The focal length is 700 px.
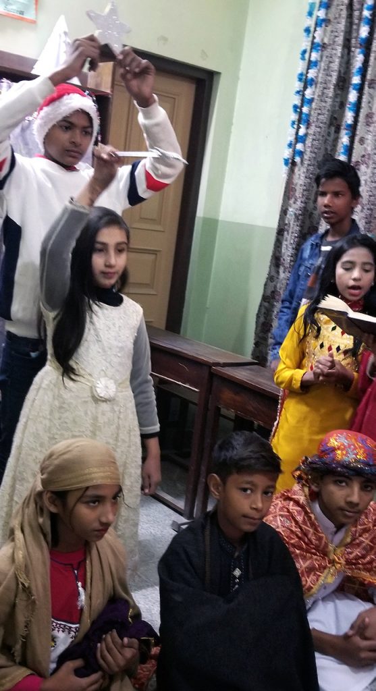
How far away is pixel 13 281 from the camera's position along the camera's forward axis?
2.10 metres

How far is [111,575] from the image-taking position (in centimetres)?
149

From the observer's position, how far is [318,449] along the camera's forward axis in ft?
5.86

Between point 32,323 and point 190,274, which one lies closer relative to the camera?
point 32,323

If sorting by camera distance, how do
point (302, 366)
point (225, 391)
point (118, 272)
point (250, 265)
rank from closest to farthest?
point (118, 272) < point (302, 366) < point (225, 391) < point (250, 265)

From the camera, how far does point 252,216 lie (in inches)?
173

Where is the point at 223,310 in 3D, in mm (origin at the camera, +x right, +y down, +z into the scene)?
(237, -235, 4605)

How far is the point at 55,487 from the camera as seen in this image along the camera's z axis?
1.38 meters

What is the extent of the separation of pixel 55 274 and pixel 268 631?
0.97 m

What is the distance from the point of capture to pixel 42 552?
137 cm

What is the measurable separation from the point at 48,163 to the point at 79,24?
191cm

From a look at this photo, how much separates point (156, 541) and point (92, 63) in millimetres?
1869

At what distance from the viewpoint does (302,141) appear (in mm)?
3641

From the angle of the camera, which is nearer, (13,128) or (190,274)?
(13,128)

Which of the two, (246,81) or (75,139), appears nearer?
(75,139)

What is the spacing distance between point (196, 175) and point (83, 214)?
3.02m

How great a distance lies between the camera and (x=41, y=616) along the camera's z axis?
1.35m

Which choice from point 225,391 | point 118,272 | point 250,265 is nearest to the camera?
point 118,272

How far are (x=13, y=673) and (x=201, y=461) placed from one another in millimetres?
1862

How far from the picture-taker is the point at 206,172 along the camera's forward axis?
14.9ft

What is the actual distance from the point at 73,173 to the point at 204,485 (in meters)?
1.54

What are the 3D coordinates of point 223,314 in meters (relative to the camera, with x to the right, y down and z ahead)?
(0.23, -0.21, 4.61)

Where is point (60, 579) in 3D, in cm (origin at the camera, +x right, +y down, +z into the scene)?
(-26, 48, 142)
